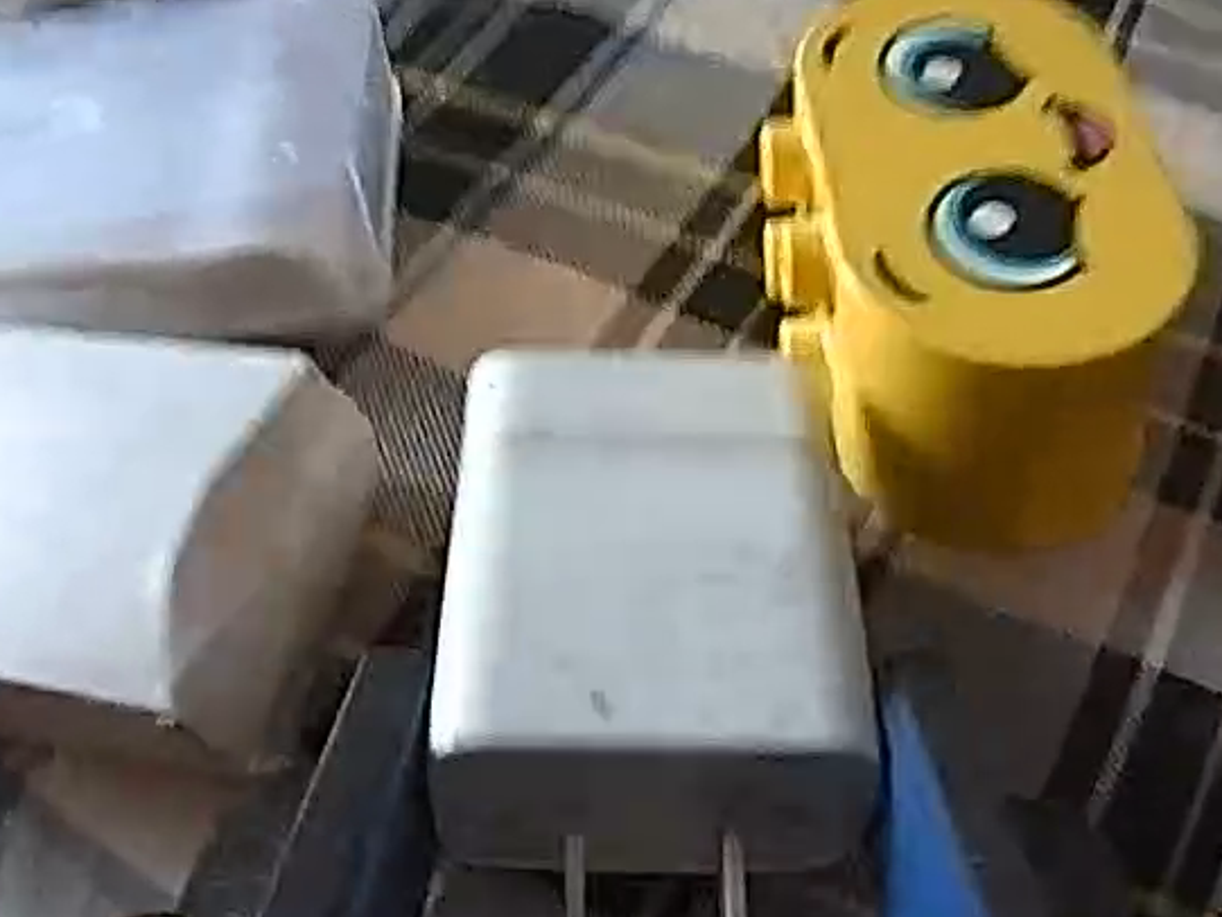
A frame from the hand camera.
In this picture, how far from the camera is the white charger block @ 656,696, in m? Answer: It's about 0.109 m away.
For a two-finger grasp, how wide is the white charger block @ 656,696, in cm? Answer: Best guess: 3.6 cm.
